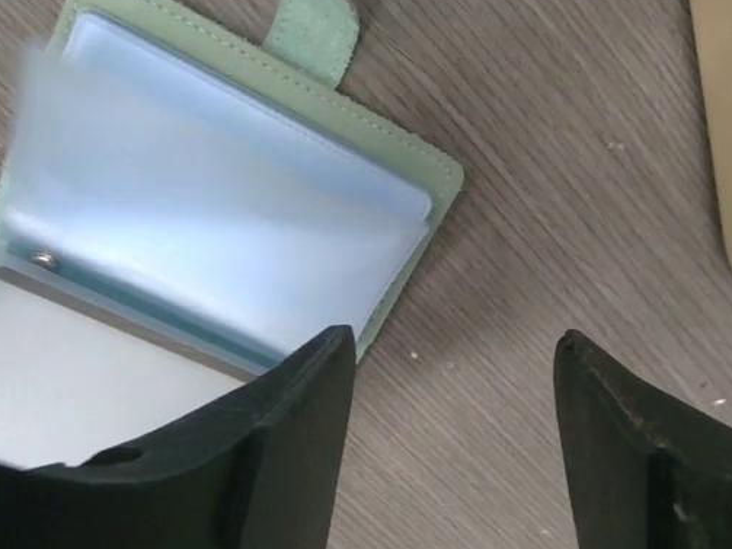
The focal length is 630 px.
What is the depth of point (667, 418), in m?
0.089
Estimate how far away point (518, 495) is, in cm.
20.8
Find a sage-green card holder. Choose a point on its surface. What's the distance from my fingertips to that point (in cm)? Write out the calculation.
Where the fingertips would meet: pixel (449, 343), depth ~ 14.9 cm
Sage-green card holder: pixel (219, 208), depth ~ 16.2 cm
Forward = object depth - fingertip depth = 16.2 - 14.9 = 1.3 cm
Right of the fingertips ~ -6.0 cm
Down from the fingertips ~ -3.3 cm
Straight-line distance = sqrt(forward**2 + right**2 + down**2) = sqrt(1.3**2 + (-6.0)**2 + (-3.3)**2) = 7.0 cm
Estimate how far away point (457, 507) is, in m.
0.206
